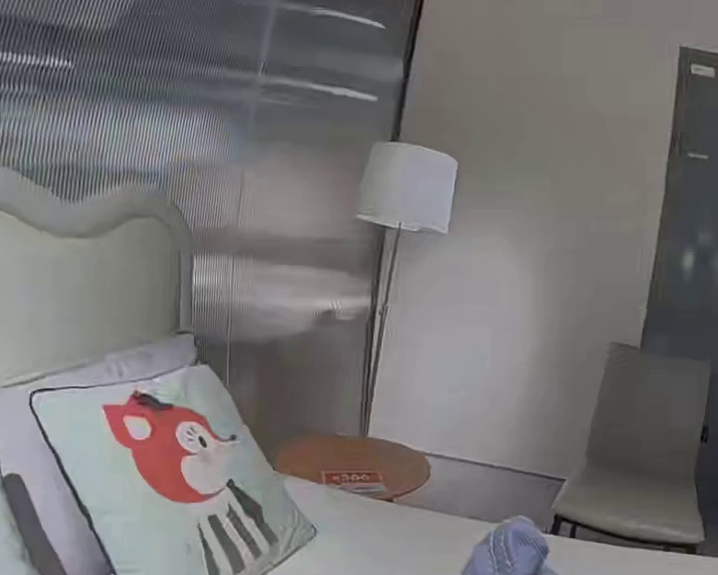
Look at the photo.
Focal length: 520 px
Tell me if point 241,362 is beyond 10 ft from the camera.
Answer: no
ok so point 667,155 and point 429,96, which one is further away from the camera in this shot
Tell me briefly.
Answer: Farther: point 429,96
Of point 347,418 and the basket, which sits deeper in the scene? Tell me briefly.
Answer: I'd need a view that shows the basket, and this one doesn't.
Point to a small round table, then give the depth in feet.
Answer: 349,468, 5.1 ft
